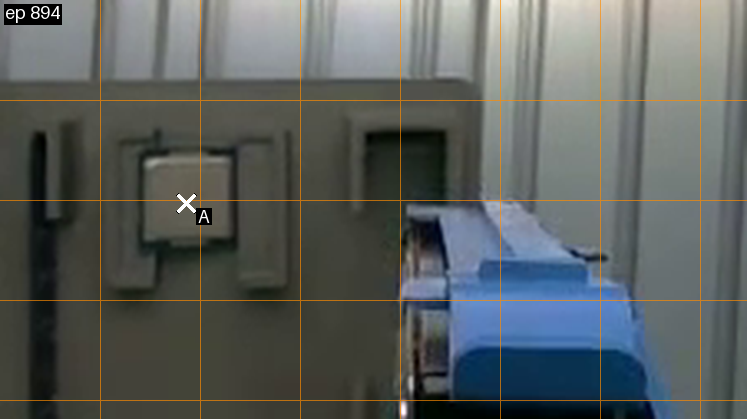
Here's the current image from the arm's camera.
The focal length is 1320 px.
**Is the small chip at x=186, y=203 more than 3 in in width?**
no

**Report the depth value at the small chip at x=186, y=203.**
18.6 in

